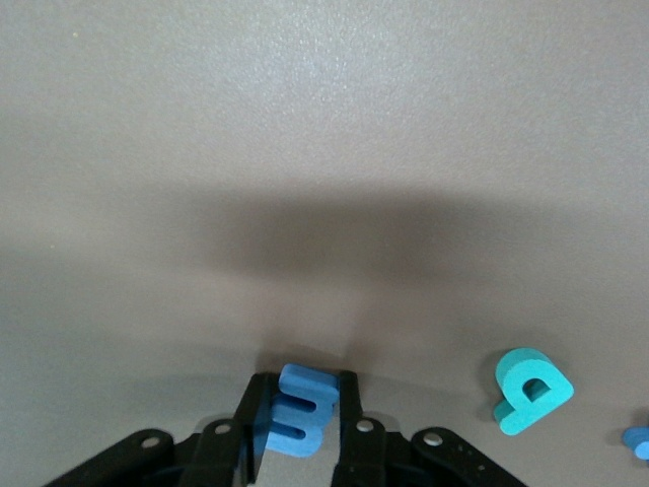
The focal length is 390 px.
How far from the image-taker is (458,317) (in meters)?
0.145

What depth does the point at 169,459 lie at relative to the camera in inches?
4.27

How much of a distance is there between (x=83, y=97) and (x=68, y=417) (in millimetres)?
130

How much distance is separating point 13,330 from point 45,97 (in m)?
0.091

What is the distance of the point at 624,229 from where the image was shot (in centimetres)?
13.5

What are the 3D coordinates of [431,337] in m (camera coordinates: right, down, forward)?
(0.039, 0.034, 0.148)

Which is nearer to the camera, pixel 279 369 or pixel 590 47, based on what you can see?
pixel 590 47

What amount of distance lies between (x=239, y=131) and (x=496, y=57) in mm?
86

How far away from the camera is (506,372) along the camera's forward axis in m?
0.142

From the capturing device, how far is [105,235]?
14.3 cm

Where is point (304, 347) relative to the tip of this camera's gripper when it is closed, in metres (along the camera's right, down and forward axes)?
(0.002, -0.024, -0.013)

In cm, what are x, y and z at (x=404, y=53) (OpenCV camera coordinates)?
(2.4, -6.2, 12.3)

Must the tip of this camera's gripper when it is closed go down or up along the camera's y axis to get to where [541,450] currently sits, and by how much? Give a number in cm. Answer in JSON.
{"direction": "down", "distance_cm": 2.1}

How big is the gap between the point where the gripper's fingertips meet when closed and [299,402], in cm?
1.2

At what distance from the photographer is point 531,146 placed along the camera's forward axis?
12.9 cm

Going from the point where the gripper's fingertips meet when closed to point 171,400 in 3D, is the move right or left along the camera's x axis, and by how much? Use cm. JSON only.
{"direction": "left", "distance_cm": 5.3}

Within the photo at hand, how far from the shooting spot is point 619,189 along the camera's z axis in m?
0.131

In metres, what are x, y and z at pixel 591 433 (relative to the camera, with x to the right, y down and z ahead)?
(0.106, 0.074, 0.156)

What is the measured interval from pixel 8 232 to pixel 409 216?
14.7 cm

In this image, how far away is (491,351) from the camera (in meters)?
0.148

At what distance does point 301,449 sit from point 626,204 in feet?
0.484

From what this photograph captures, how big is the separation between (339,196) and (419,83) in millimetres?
44

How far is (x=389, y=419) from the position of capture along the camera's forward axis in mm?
158

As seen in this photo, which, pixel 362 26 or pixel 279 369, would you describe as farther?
pixel 279 369

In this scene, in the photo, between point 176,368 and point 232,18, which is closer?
point 232,18
